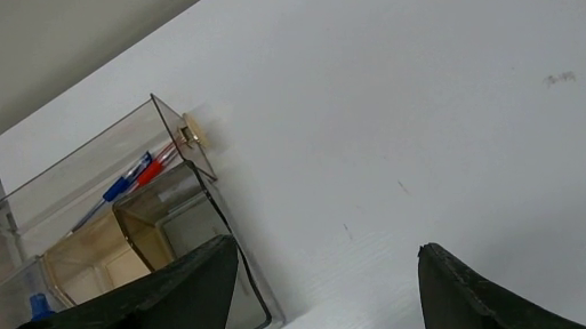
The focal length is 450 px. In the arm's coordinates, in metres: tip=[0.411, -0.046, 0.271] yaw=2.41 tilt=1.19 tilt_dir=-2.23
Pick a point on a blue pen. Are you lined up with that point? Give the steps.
Blue pen: pixel (128, 178)
Spot straight below the gripper: (394, 304)
Offset right in the picture ~ -0.268 m
Offset up in the picture ~ 0.126 m
Picture right, in the arm's axes = (cos(yaw), sin(yaw)) = (cos(2.41), sin(2.41)) = (-0.744, 0.668)
Picture up, in the arm's axes = (-sin(yaw), cos(yaw)) = (-0.668, -0.744)
Move = offset right * picture right + offset up * picture up = -0.268 * (-0.744, 0.668) + 0.126 * (-0.668, -0.744) = (0.115, -0.273) m
Goal = tip + move = (0.411, -0.046) + (0.115, -0.273) = (0.526, -0.319) m
Distance to move = sqrt(0.115**2 + (-0.273)**2) = 0.296 m
Lined up (within 0.02 m)? 0.296 >= 0.02, so no
